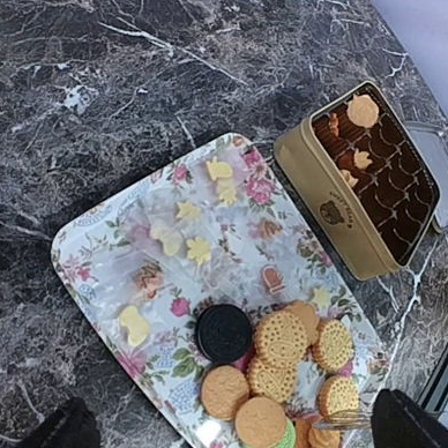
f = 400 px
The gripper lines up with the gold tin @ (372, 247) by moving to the right.
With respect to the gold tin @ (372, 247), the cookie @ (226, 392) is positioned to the left in the frame.
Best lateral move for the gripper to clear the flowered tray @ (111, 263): right.
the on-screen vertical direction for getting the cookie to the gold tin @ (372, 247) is up
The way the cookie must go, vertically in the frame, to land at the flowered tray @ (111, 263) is up.
